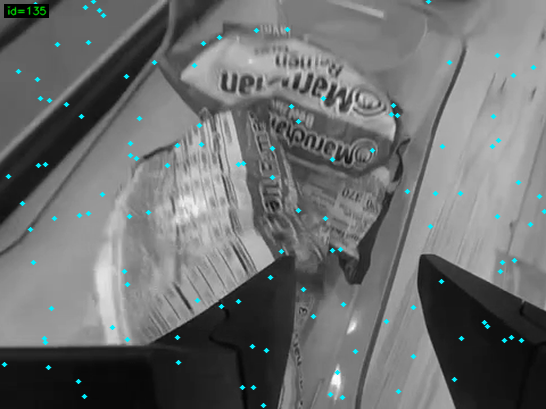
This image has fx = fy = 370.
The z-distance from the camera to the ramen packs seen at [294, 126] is 19.0 cm.
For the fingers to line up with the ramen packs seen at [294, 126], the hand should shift 2.8 cm to the left.
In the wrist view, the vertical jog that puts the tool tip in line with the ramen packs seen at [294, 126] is 3.0 cm up.
